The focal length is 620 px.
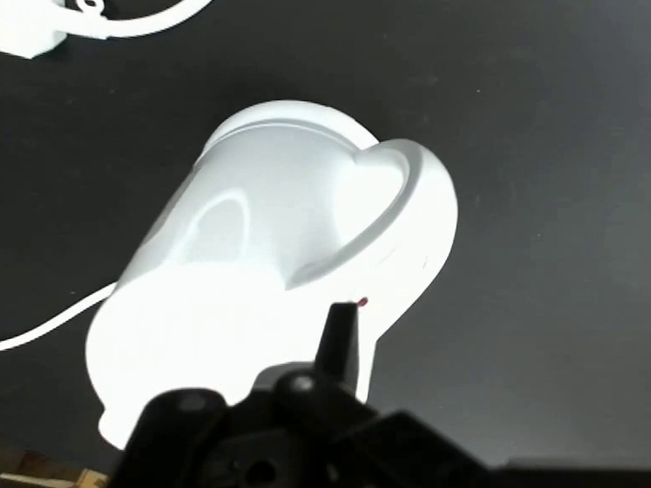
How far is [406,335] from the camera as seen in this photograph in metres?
0.487

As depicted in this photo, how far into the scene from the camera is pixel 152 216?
0.458 metres

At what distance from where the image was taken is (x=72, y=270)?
0.496 meters

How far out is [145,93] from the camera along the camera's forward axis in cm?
40.7

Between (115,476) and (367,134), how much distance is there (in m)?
0.320

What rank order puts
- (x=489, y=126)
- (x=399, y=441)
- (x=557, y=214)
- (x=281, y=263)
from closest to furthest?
(x=399, y=441) → (x=281, y=263) → (x=489, y=126) → (x=557, y=214)

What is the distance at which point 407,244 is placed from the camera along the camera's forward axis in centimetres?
25.1

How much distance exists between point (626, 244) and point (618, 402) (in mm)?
164

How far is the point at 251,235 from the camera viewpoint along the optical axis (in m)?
0.278

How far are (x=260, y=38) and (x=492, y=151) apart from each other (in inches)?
6.18

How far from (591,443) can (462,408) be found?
12.6cm

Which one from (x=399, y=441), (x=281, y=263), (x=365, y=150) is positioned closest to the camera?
(x=399, y=441)

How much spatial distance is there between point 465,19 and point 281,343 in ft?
0.705

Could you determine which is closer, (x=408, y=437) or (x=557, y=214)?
(x=408, y=437)

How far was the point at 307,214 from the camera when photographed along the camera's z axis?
0.978 feet

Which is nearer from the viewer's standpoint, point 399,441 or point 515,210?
point 399,441

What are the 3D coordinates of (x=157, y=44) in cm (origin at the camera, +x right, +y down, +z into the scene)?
(-9.8, -11.9, 38.9)

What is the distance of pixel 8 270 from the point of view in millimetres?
505

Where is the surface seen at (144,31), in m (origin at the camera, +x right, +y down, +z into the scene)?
(-0.100, -0.120, 0.370)

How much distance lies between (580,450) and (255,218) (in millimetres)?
413

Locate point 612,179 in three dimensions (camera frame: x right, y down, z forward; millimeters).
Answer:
(188, -43, 387)

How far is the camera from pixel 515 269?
1.432 ft

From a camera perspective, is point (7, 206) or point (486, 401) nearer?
point (7, 206)
